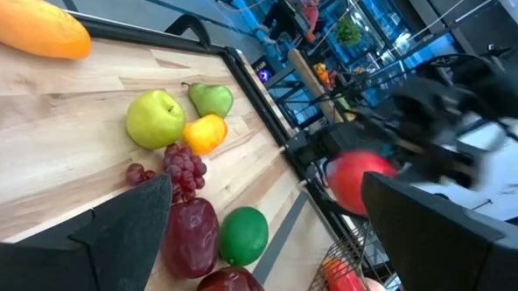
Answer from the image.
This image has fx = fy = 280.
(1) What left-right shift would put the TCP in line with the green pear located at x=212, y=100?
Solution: About 6.3cm left, I think.
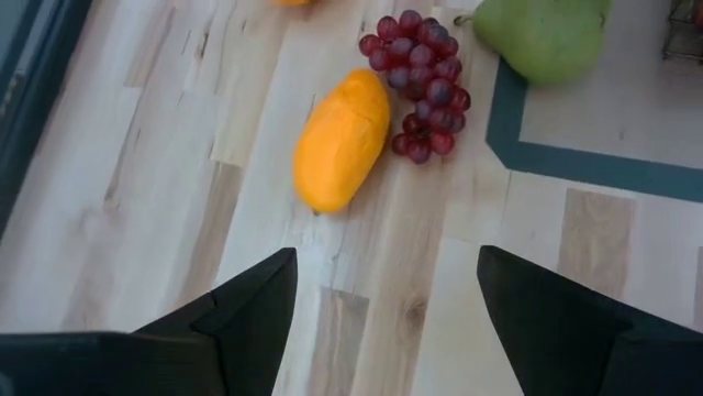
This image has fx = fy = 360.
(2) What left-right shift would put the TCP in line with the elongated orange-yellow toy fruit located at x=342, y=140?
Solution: About 2.0cm left, I think.
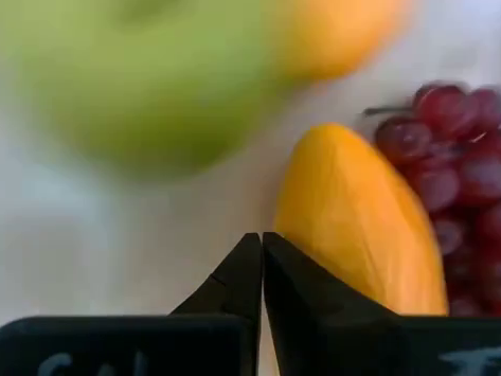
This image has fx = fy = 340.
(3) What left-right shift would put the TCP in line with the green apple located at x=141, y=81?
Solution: About 4.1cm left, I think.
